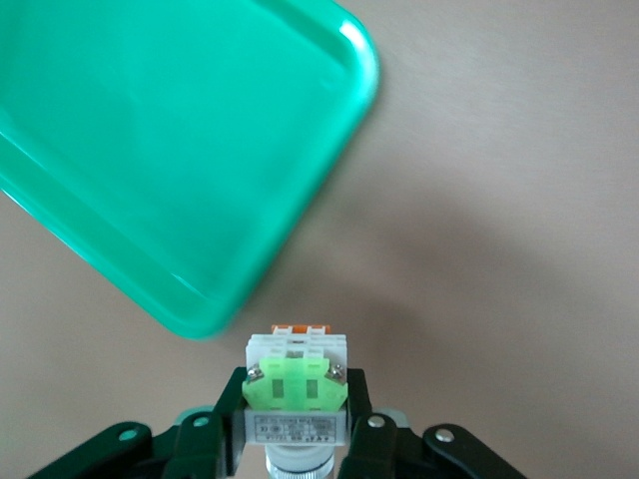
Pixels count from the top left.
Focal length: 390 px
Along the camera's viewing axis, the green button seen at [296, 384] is fourteen centimetres out.
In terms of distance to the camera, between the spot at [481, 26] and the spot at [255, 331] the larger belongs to the spot at [255, 331].
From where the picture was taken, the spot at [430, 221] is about twenty-six centimetres away.
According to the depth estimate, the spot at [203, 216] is thirty-one centimetres from the camera.
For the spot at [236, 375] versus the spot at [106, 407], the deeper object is the spot at [106, 407].
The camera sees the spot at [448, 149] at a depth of twenty-five centimetres.
